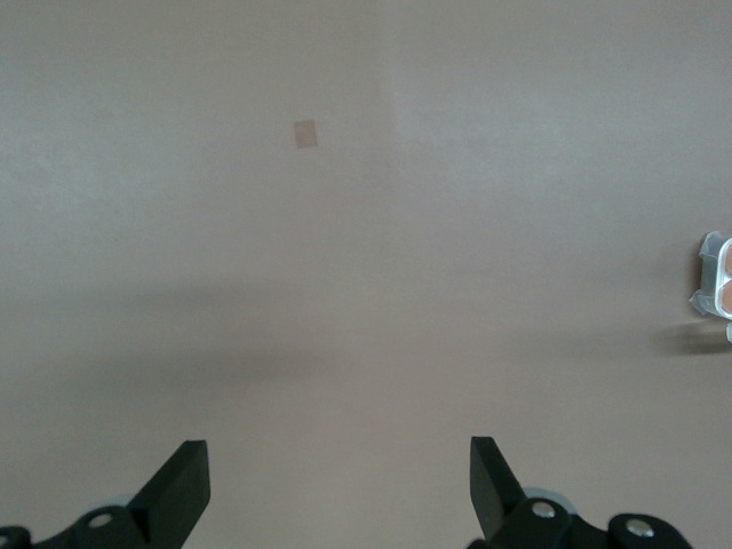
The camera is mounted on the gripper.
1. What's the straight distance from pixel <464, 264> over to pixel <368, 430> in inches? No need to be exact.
approx. 9 inches
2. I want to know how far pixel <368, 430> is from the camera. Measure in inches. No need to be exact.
approx. 22 inches
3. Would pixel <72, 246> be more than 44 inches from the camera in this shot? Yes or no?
no
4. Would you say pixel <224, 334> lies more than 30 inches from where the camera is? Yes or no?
no
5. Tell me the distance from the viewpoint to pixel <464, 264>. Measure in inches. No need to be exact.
approx. 21 inches
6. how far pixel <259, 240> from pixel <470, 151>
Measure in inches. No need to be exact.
approx. 11 inches
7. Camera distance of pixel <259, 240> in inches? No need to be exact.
approx. 20 inches
